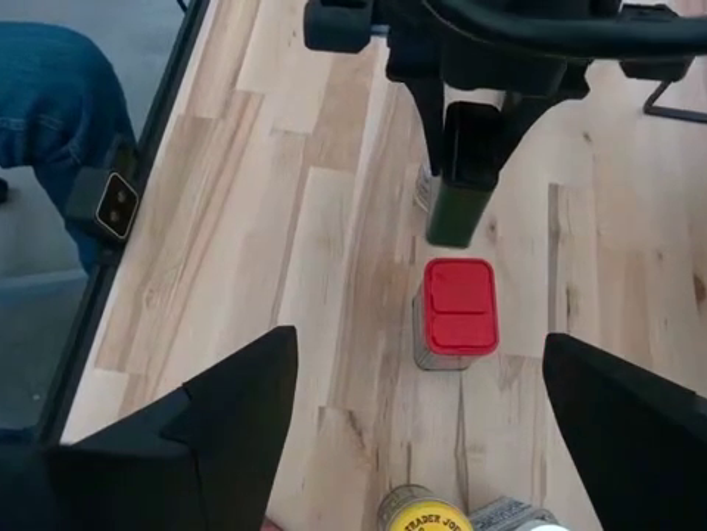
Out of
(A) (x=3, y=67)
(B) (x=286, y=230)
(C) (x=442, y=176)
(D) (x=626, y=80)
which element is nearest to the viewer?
(C) (x=442, y=176)

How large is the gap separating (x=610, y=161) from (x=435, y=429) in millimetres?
304

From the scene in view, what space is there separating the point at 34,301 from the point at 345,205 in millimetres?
1014

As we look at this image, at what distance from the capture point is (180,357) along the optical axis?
38.2 cm

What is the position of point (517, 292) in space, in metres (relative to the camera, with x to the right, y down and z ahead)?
(0.140, 0.023, 0.400)

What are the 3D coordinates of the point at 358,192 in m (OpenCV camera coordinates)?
(0.005, -0.066, 0.433)

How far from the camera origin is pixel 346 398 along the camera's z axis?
1.216 ft

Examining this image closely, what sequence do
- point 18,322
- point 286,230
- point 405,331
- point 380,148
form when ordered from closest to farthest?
point 405,331
point 286,230
point 380,148
point 18,322

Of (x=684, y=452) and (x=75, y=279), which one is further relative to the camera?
(x=75, y=279)

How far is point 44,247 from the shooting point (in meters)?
1.160

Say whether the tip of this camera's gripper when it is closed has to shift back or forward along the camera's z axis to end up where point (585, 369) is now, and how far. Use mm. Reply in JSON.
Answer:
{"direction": "back", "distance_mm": 22}

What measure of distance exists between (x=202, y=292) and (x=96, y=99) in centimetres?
35.5

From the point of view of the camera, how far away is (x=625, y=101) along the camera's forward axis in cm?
47.0

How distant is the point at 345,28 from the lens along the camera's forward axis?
22.1cm

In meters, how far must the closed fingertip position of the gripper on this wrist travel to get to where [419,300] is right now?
0.245

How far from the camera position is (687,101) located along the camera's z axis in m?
0.470

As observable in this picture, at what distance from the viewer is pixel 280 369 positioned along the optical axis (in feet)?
0.297

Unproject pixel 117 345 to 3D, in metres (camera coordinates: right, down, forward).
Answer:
(-0.187, 0.064, 0.385)

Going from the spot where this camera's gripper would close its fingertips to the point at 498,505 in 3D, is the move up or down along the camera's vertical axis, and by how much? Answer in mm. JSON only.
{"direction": "down", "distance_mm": 150}

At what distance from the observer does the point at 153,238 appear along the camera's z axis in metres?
0.417

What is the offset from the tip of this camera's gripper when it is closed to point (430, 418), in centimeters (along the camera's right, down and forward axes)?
(4.4, 9.9, 25.6)

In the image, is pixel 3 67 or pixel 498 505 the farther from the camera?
pixel 3 67

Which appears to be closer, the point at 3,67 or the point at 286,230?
the point at 286,230

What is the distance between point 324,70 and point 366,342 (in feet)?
0.915

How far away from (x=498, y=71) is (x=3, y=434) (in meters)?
0.697

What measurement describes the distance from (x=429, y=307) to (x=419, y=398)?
0.096 metres

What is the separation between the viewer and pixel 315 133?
0.455 metres
